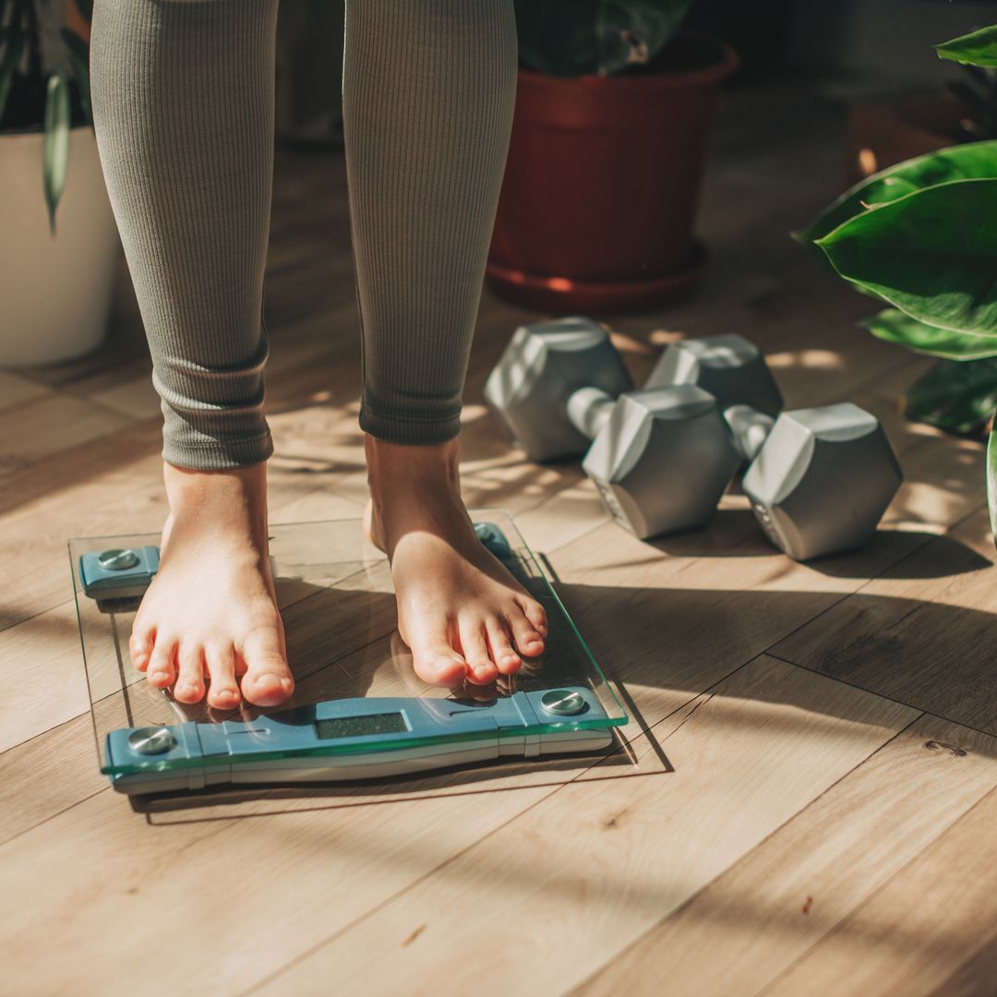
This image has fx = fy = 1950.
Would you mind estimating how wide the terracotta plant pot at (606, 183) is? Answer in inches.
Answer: 10.2 inches.
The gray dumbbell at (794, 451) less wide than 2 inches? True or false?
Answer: False.
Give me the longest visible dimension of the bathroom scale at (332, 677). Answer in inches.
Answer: 10.8 inches.
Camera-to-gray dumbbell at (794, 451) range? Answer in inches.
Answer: 46.2 inches.
